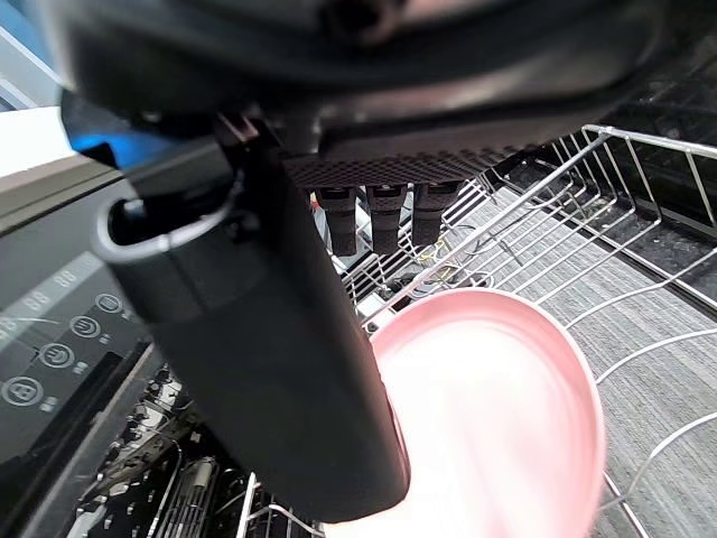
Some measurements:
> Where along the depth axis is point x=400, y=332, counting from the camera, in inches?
Depth: 11 in.
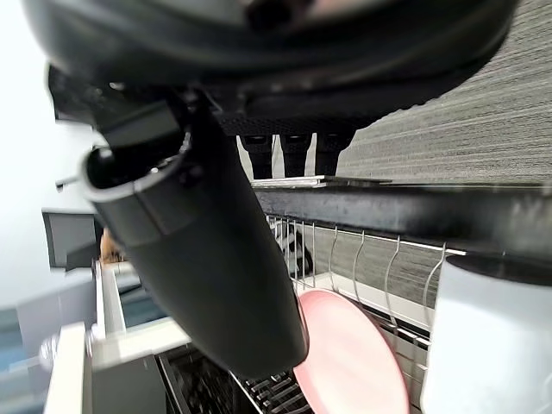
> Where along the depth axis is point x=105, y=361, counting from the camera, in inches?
Depth: 17 in.
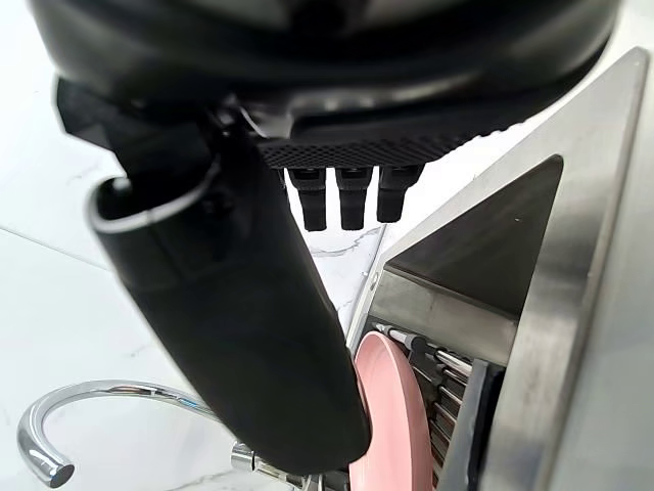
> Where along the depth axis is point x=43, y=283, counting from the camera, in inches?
Depth: 19 in.
